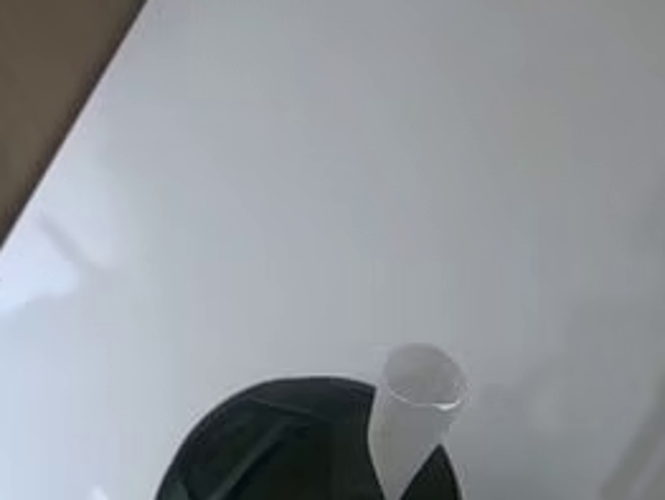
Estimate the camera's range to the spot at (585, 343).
about 41.0 cm
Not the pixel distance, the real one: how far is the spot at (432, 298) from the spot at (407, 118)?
about 12.0 cm
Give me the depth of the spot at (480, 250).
about 45.3 cm
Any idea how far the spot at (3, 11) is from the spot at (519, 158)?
about 27.0 cm
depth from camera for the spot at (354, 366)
about 42.5 cm
